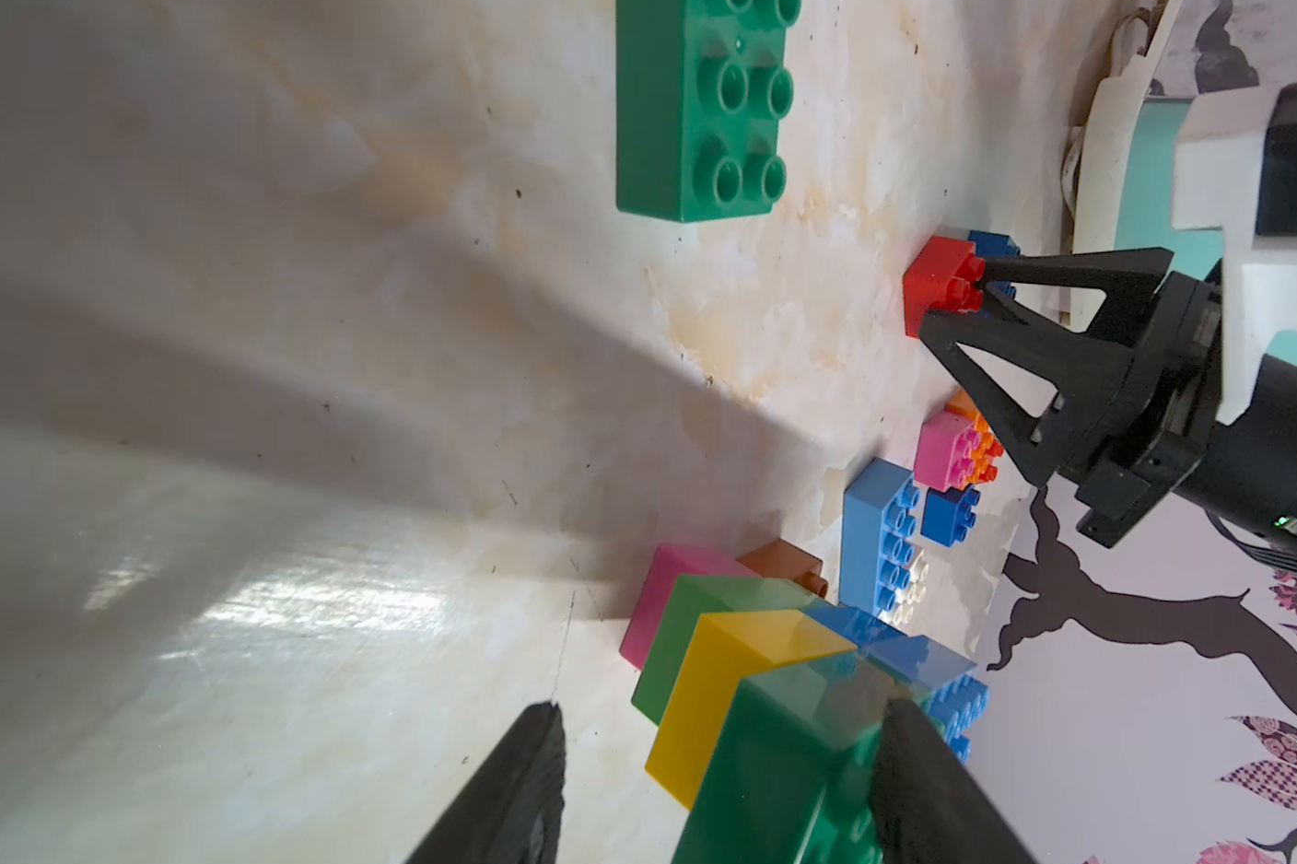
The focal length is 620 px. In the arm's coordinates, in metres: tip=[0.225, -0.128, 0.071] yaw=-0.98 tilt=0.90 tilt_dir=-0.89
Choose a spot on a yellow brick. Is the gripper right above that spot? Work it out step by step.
Yellow brick: pixel (740, 646)
Going straight down, the gripper lands at: (492, 579)
Error right in the image ≈ 0.023 m
Error up in the image ≈ -0.007 m
Image right, in the arm's axes = (cos(yaw), sin(yaw)) = (cos(-0.98), sin(-0.98)) = (0.557, -0.830)
Image up, in the arm's axes = (-sin(yaw), cos(yaw)) = (0.830, 0.557)
Move = error right × image right + error up × image up = 0.023 × (0.557, -0.830) + (-0.007) × (0.830, 0.557) = (0.007, -0.023) m
New position = tip + move = (0.225, -0.128) + (0.007, -0.023) = (0.232, -0.151) m
Length of the move = √(0.007² + (-0.023)²) = 0.024 m
Lined up (within 0.02 m)? 0.024 ≥ 0.02, so no
